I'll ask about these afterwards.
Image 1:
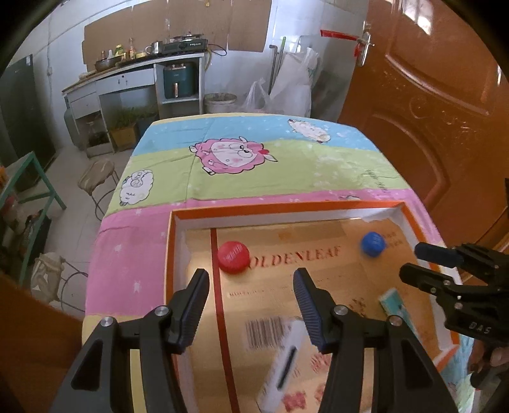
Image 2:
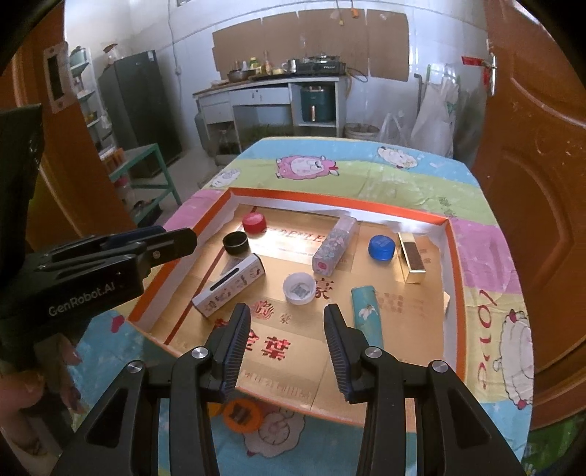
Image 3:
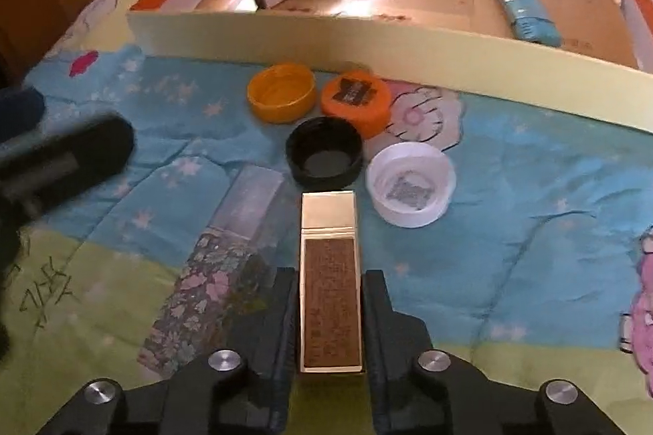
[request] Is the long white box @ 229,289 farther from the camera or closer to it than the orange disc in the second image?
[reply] farther
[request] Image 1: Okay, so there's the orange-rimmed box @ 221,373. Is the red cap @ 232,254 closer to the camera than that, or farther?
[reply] farther
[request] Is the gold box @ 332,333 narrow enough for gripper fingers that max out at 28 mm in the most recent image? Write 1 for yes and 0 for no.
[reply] 1
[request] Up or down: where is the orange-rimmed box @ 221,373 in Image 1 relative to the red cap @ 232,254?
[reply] down
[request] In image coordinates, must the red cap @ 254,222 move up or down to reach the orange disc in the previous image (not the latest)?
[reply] down
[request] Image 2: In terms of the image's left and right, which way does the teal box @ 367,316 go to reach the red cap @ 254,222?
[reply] left
